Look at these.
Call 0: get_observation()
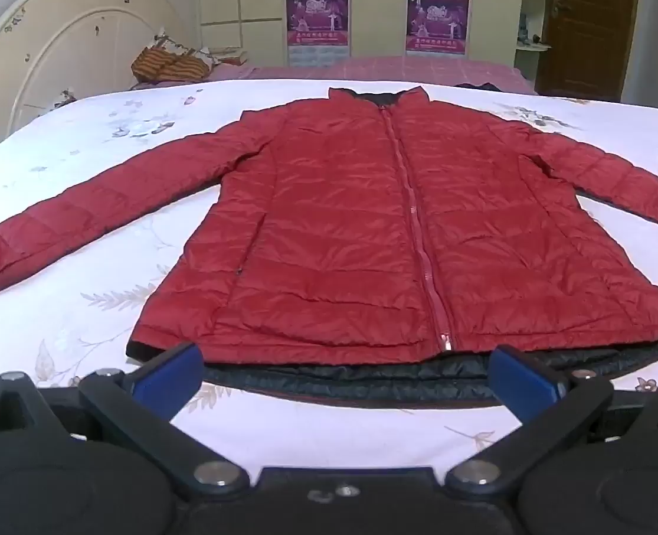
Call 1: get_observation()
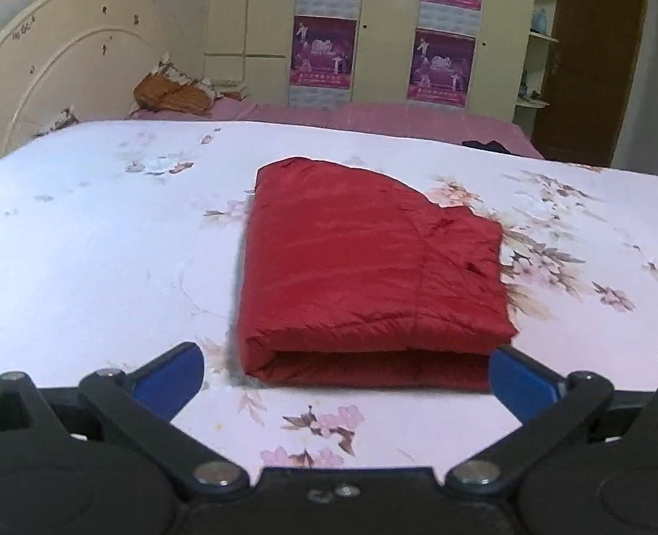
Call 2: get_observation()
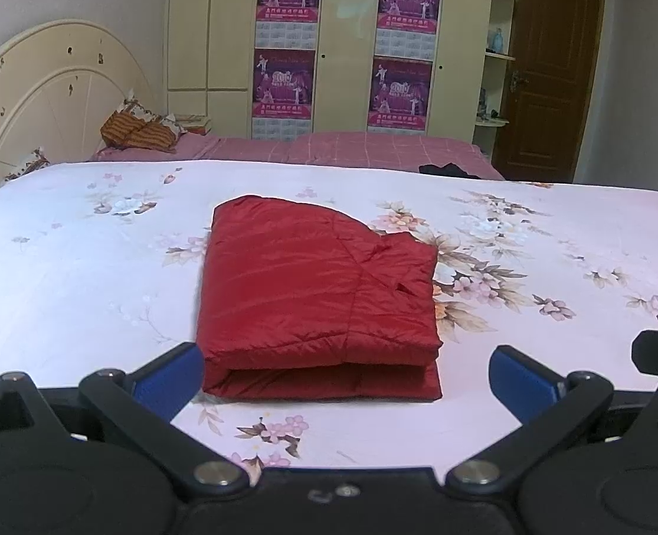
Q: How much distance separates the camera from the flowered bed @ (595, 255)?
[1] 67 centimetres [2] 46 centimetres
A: [1] 67 centimetres
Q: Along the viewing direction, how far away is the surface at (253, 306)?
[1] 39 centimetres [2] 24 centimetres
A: [1] 39 centimetres
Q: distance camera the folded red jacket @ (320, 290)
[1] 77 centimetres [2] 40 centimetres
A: [2] 40 centimetres
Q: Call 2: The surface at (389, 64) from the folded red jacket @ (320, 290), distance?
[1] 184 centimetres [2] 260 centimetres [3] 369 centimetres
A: [2] 260 centimetres
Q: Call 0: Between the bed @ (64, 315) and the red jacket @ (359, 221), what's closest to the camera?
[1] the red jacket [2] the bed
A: [2] the bed
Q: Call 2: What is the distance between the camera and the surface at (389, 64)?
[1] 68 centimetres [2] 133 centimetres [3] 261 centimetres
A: [3] 261 centimetres
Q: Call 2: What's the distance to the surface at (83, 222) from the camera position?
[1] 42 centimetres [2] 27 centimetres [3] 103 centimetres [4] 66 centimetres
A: [4] 66 centimetres
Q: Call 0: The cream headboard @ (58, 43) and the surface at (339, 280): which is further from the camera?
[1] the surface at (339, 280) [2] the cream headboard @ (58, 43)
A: [2] the cream headboard @ (58, 43)
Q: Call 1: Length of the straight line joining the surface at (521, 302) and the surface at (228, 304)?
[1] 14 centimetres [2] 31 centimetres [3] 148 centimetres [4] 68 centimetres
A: [2] 31 centimetres
